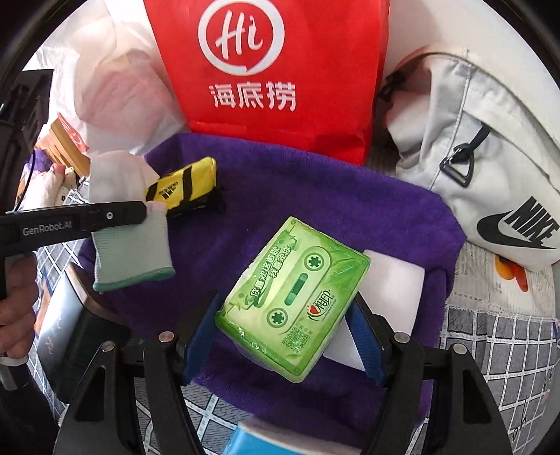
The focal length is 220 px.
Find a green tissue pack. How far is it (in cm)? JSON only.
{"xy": [282, 312], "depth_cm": 9.7}
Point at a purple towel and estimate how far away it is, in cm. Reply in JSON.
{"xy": [362, 207], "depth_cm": 19.0}
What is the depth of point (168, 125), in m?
0.24
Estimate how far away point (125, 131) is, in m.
0.20
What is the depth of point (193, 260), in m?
0.18
